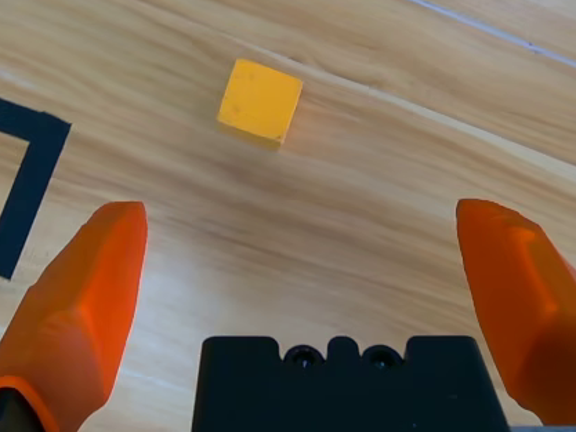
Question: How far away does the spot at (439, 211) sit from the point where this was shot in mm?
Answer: 354 mm.

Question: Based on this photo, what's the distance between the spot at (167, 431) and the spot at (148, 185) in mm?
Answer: 152 mm.

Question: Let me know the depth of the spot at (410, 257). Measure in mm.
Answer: 352 mm.

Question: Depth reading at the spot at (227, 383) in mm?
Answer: 77 mm.

